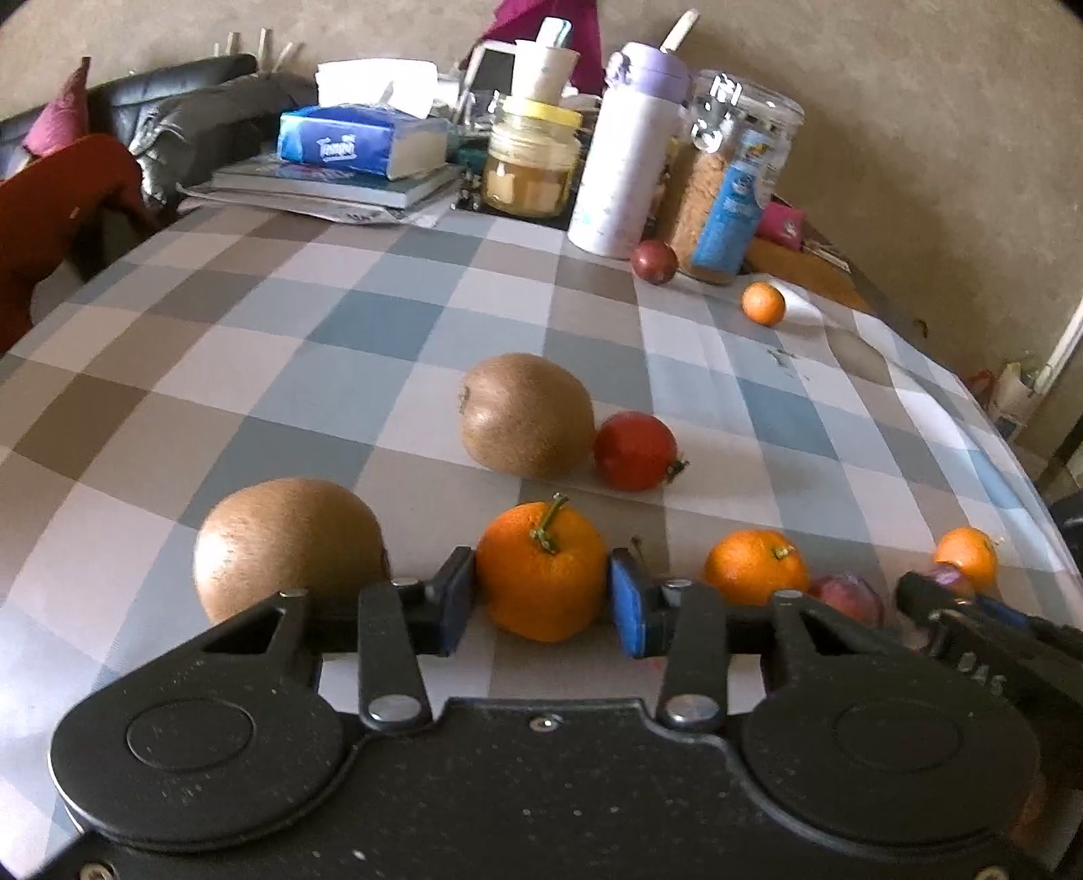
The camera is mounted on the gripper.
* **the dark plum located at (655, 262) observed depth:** 14.9 in
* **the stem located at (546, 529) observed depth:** 5.6 in
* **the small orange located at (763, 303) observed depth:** 15.0 in
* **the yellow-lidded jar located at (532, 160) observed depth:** 16.3 in
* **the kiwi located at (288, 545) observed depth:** 4.3 in
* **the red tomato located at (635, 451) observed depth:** 8.0 in
